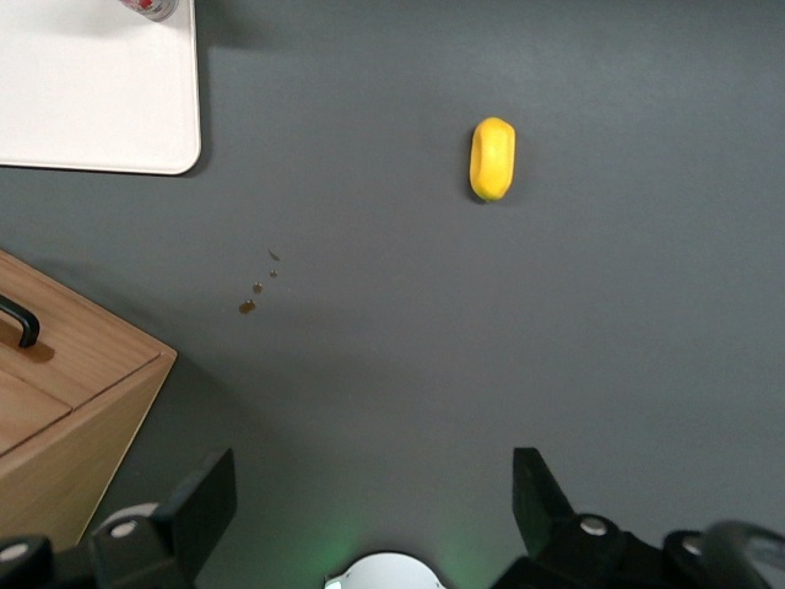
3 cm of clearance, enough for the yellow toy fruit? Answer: No
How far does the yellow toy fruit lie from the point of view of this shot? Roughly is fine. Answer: ~47 cm
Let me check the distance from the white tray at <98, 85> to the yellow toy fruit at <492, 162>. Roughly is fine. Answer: ~43 cm
